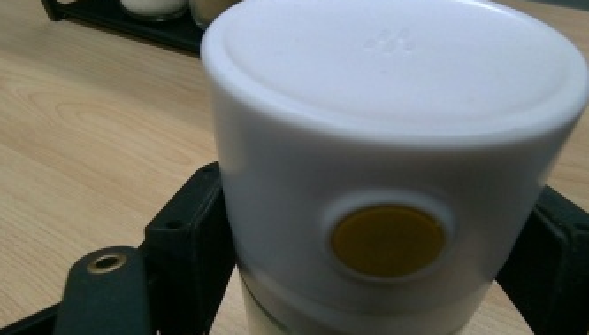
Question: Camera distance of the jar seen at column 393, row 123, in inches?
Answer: around 1.5 in

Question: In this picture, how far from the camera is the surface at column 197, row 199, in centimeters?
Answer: around 7.5 cm

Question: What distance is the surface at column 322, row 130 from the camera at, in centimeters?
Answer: around 3.9 cm

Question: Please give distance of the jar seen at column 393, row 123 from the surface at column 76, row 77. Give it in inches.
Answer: around 13.5 in

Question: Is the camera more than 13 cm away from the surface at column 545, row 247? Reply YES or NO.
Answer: NO

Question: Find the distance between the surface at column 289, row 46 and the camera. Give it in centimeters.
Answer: around 5.1 cm

